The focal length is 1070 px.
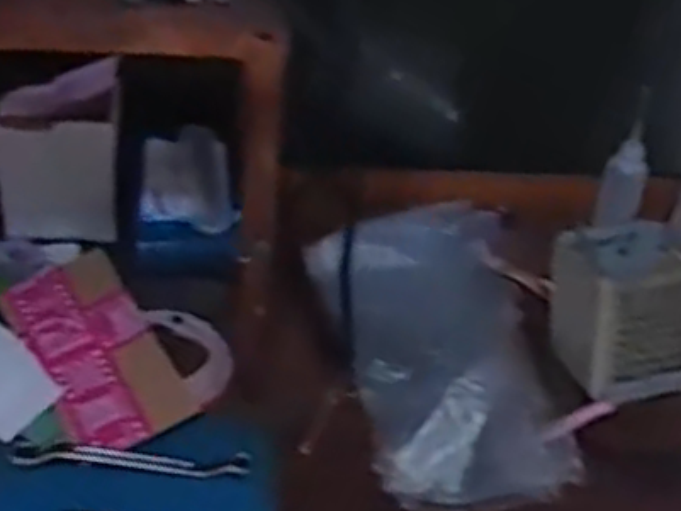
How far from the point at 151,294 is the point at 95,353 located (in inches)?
2.53

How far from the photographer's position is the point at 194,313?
0.801m

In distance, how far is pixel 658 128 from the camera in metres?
0.974

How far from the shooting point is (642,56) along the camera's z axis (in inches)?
38.44

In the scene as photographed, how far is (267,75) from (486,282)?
1.036 ft

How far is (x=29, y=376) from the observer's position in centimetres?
73.4

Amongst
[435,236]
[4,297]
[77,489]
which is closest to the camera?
[77,489]

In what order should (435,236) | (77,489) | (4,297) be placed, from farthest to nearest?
(435,236), (4,297), (77,489)

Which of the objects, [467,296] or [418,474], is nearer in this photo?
[418,474]

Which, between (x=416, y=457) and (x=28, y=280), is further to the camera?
(x=28, y=280)

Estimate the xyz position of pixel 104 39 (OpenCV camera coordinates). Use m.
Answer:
(-0.133, -0.121, 0.592)

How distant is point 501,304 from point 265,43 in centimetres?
34.0

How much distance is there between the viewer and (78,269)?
0.814 metres

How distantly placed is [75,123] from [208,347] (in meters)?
0.214

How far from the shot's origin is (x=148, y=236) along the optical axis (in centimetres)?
78.4

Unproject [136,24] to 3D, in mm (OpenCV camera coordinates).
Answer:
(-114, -129, 590)

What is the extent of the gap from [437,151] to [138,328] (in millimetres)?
421

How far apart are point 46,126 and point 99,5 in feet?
0.802

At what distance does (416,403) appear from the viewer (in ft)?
2.528

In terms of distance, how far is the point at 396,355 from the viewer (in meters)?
0.792

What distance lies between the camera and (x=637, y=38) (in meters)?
0.976

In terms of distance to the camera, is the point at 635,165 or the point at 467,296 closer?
the point at 467,296

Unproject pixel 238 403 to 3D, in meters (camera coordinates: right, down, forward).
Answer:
(-0.072, 0.104, 0.749)
